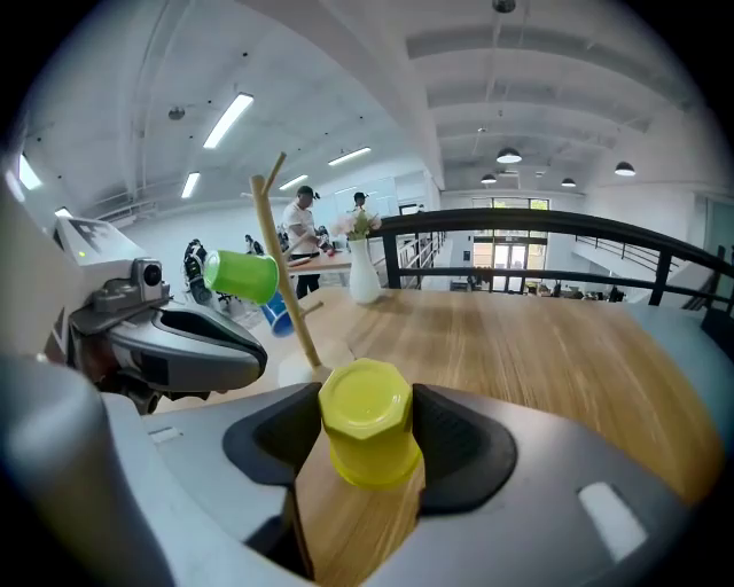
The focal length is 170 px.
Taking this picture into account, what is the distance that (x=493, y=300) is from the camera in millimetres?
442

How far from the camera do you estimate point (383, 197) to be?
469.2cm

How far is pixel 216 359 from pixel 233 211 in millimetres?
6358

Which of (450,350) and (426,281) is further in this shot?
(426,281)

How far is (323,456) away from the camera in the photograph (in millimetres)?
167

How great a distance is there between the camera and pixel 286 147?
351.5 cm

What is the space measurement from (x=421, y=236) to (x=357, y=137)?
4052 mm

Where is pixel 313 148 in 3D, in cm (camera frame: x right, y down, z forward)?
(-154.3, -428.9, 394.6)

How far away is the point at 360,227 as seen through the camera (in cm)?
47.6

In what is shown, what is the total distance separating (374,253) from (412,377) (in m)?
1.300

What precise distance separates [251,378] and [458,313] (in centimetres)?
45.0

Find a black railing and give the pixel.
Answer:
(549, 220)

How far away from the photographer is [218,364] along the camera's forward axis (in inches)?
3.16

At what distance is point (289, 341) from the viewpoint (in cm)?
42.5

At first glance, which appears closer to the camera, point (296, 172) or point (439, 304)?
point (439, 304)

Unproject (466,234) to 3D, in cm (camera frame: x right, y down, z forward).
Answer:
(401.6, -259.3, 629.4)

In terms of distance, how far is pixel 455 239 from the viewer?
21.494 feet

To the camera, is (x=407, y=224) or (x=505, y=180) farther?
(x=505, y=180)

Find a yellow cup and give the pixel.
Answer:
[365, 420]
